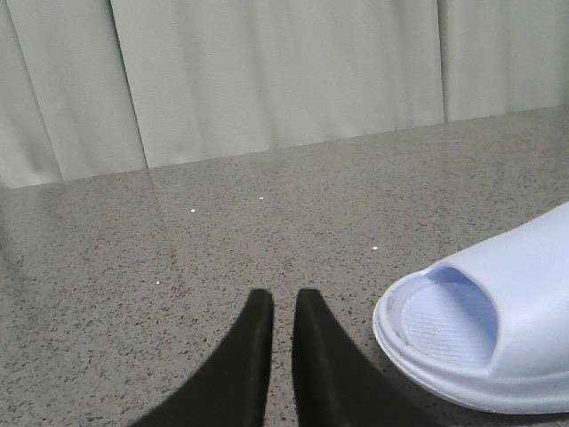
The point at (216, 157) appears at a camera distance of 621 millimeters.
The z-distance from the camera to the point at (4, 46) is 530 millimeters.
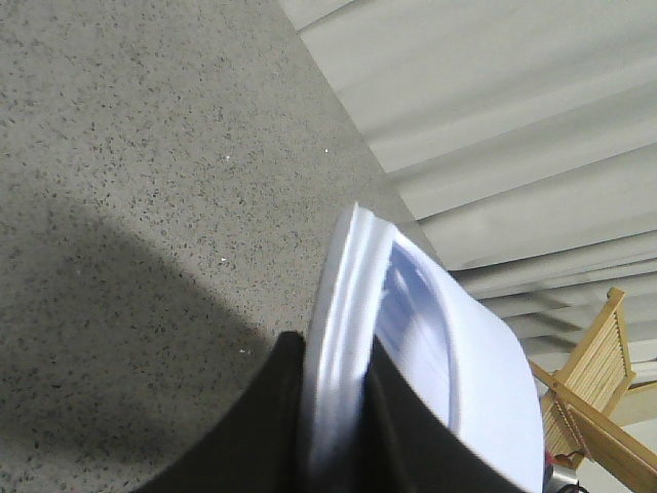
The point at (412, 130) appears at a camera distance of 665 millimeters.
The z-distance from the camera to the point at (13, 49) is 237 millimeters.
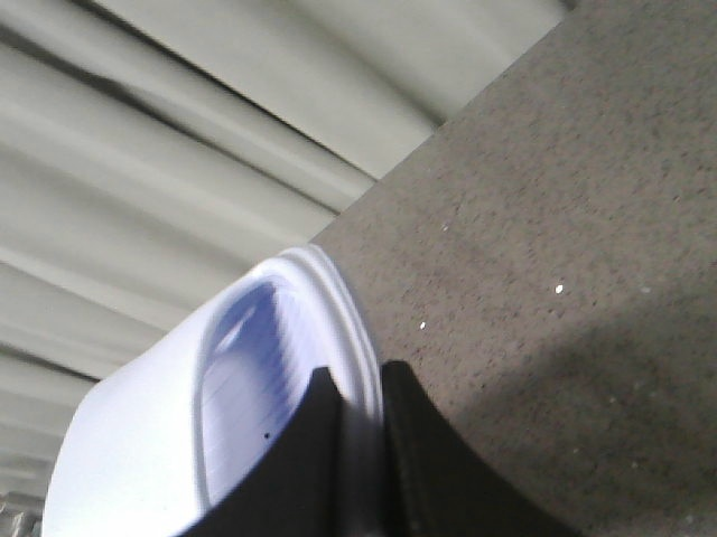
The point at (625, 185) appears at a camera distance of 369 millimeters.
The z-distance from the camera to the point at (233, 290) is 155 millimeters.
